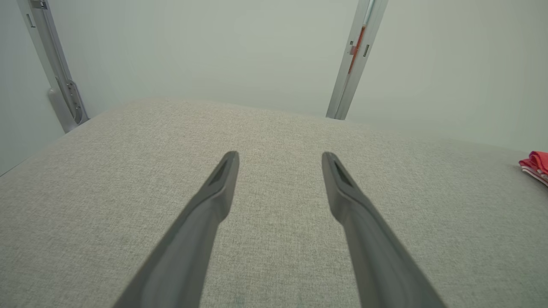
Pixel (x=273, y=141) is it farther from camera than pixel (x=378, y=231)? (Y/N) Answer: Y.
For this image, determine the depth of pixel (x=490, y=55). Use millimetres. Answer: 619 millimetres.
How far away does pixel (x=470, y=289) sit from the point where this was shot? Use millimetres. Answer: 183 millimetres.
